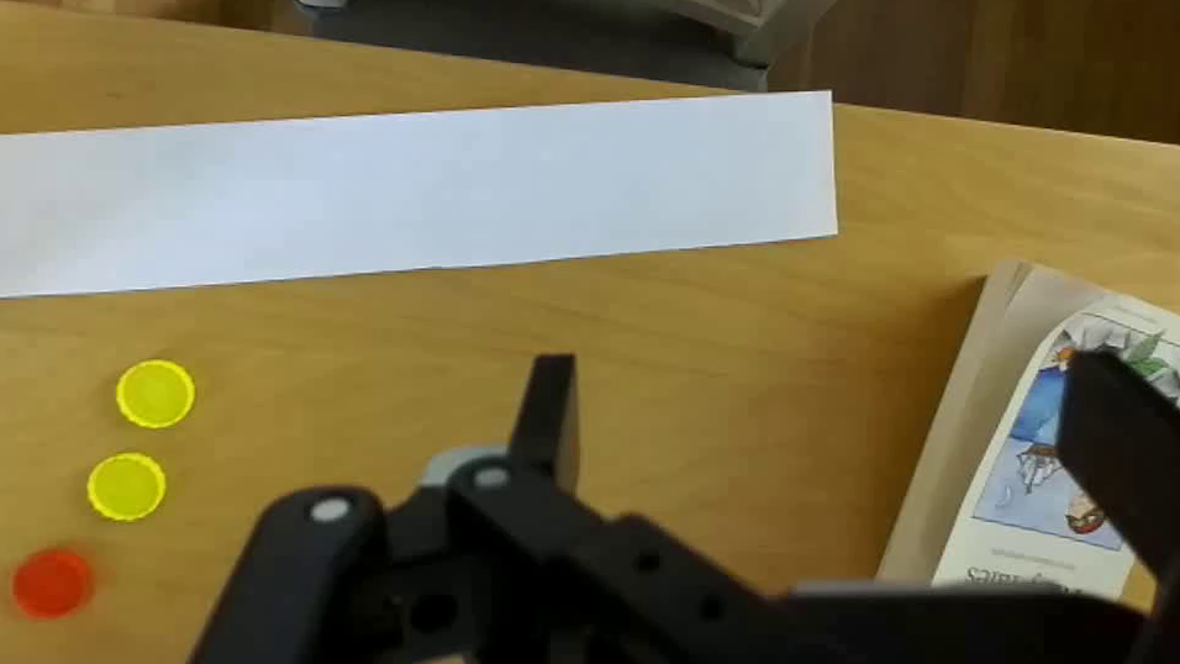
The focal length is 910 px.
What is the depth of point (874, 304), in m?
0.484
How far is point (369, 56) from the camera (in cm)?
42.3
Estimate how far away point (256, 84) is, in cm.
41.7
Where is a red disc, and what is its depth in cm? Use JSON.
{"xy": [51, 584], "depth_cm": 42.5}
